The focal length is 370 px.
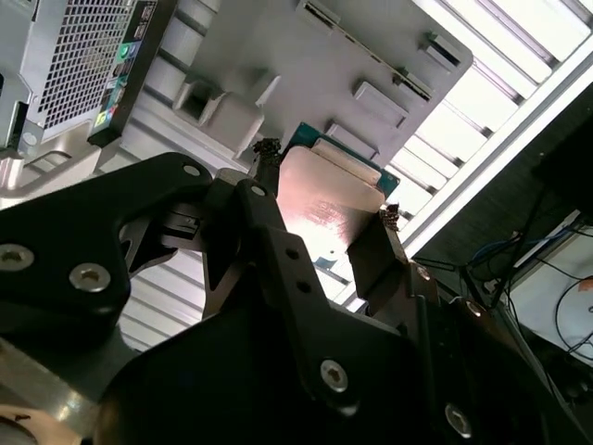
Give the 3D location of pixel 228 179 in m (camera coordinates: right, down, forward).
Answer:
(-0.021, -0.013, 0.117)

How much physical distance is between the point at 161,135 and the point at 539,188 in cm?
134.9

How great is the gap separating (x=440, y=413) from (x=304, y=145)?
0.096 metres

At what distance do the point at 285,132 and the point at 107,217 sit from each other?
31.6 cm

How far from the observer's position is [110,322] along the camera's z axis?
62mm

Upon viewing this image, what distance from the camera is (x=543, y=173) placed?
1.226 m

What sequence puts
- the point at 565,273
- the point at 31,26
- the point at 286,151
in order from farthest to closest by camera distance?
the point at 565,273 > the point at 31,26 > the point at 286,151

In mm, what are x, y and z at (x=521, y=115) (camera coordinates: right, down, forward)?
(225, -105, 361)

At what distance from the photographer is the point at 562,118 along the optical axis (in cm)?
116.2

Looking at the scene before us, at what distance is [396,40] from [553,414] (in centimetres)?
32.5

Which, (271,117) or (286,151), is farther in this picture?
(271,117)

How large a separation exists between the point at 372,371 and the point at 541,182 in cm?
147.9

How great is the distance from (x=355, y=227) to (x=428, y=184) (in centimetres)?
28.9

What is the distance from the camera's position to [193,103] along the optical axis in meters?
0.349

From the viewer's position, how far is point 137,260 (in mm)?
100

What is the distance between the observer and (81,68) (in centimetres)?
26.4

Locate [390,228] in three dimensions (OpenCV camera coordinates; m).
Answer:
(0.037, 0.003, 0.141)

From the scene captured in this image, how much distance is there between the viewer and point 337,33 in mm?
330

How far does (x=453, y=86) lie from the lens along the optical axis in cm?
34.6

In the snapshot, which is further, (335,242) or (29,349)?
(335,242)

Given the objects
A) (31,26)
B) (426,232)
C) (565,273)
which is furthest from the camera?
(565,273)

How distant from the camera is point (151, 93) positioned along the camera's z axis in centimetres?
37.5

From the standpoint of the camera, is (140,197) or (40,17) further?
(40,17)
